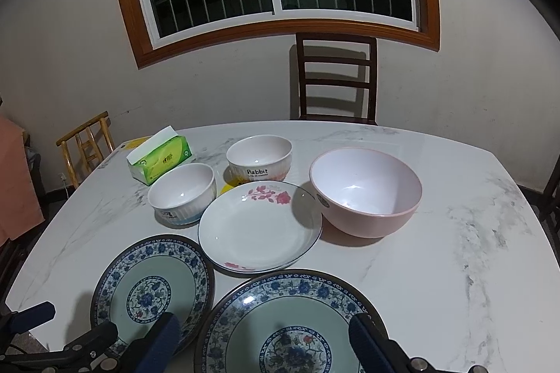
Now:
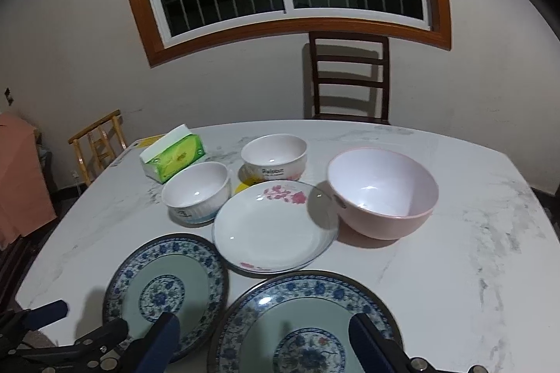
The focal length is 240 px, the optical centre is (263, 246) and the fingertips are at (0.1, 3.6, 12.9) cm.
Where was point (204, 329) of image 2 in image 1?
[191, 329]
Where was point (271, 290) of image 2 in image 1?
[255, 290]
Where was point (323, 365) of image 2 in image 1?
[309, 362]
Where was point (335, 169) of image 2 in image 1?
[319, 169]
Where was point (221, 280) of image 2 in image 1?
[206, 280]
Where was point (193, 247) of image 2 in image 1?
[179, 248]
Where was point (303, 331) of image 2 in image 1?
[288, 329]
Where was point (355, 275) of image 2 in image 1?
[339, 273]
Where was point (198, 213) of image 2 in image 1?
[184, 214]
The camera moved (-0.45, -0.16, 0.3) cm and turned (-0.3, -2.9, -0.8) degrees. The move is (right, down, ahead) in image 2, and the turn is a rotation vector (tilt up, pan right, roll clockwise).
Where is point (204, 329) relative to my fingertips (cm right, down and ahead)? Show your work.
In image 1: (191, 329)
Lens distortion: small
With the camera's turn undone = (191, 329) rotated by (0.3, 2.9, 0.8) degrees = (203, 326)
Parallax in y = 326 - 329 = -3 px, too small to triangulate
Estimated depth ~ 24.7 cm
Right of the camera ~ -6.4 cm
Down from the camera ~ 9.2 cm
Offset = (right, down, depth) - fingertips = (-6.4, 9.2, 24.7) - (0.1, 3.6, 12.9) = (-6.5, 5.6, 11.8) cm
Would the fingertips close on that exact spot? no
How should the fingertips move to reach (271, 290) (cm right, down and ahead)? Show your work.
In image 1: (255, 290)
Lens distortion: small
With the camera's turn undone = (255, 290) rotated by (0.3, 2.9, 0.8) degrees = (267, 289)
Parallax in x = 267 - 271 = -4 px, too small to triangulate
Estimated depth ~ 26.7 cm
Right of the camera = (x - centre x) * depth / focal length = (271 - 263) * 26.7 / 240 = 0.9 cm
Down from the camera = (y - centre y) * depth / focal length = (290 - 246) * 26.7 / 240 = 4.9 cm
Offset = (right, down, depth) - fingertips = (0.9, 4.9, 26.7) - (0.1, 3.6, 12.9) = (0.8, 1.3, 13.8) cm
Would the fingertips close on that exact spot? no
